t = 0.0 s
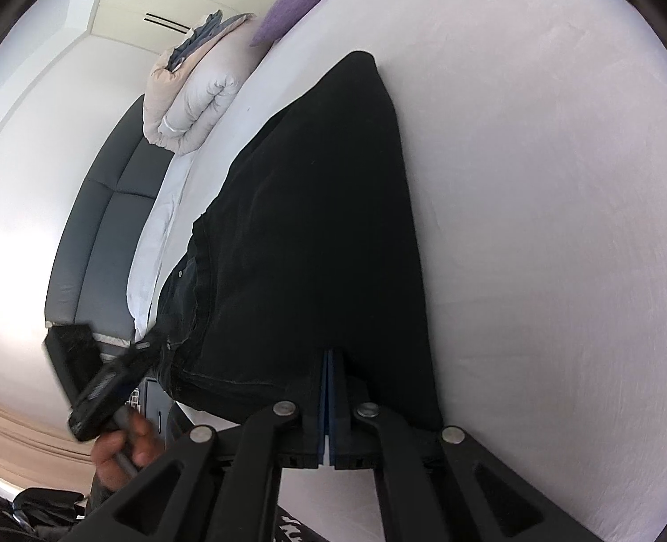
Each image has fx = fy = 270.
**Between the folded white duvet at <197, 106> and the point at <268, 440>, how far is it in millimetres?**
1248 millimetres.

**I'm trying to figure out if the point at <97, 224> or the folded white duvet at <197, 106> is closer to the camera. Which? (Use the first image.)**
The folded white duvet at <197, 106>.

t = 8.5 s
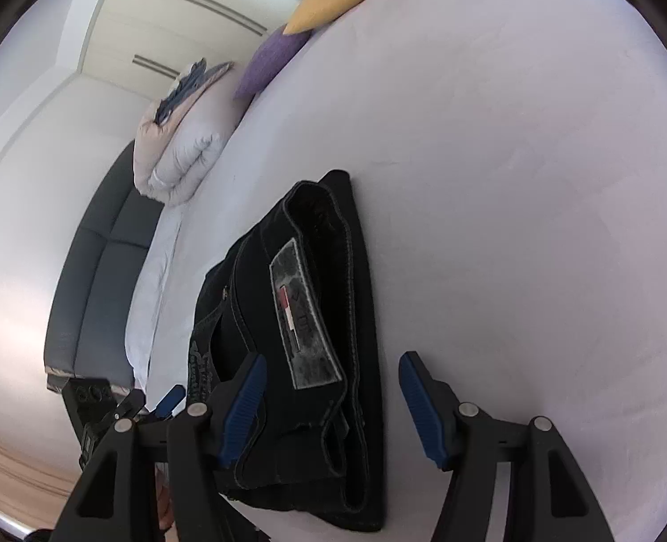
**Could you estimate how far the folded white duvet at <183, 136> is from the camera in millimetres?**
930 millimetres.

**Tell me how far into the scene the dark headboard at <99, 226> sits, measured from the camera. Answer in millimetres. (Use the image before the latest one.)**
1175 millimetres.

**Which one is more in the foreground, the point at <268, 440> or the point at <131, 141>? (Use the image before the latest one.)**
The point at <268, 440>.

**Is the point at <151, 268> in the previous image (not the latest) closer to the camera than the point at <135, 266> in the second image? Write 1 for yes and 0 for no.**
1

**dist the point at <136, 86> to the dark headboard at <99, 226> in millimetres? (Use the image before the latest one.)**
1645 millimetres.

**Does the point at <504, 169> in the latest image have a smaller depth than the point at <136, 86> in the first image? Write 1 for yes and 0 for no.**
1

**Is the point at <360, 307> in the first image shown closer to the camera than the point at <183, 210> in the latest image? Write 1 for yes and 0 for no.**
1

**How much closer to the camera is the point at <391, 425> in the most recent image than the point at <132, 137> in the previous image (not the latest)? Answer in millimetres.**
1271 millimetres.

